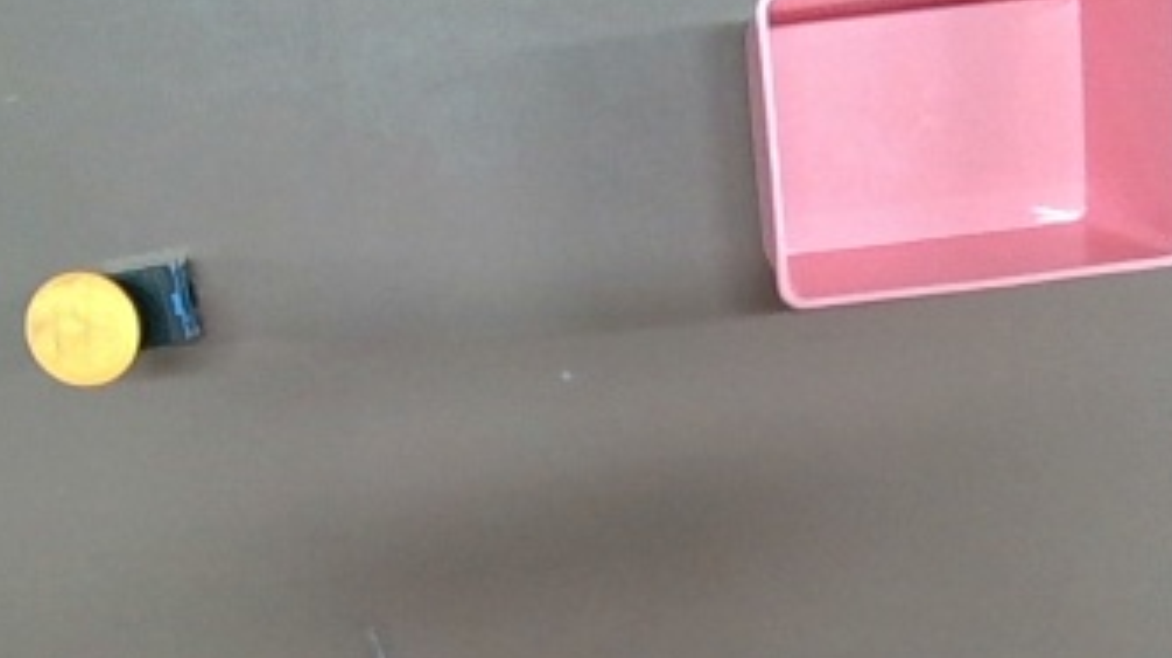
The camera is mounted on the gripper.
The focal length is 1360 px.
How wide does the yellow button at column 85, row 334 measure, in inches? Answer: I'd estimate 1.5 in.
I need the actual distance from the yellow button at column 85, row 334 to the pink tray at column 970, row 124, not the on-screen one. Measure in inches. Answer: They're about 13.2 in apart.
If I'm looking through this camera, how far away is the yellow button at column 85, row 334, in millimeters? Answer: Close to 449 mm.
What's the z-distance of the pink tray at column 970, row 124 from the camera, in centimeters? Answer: Roughly 52.2 cm from the viewpoint.
